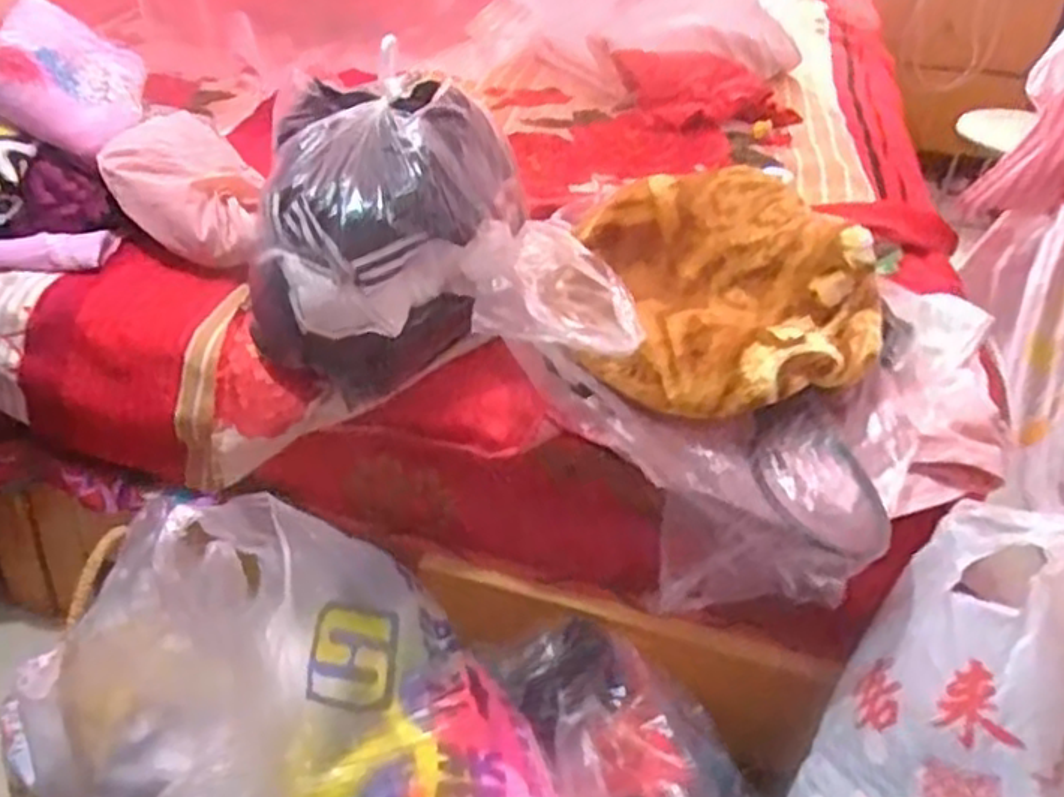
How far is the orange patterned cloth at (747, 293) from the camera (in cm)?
77.0
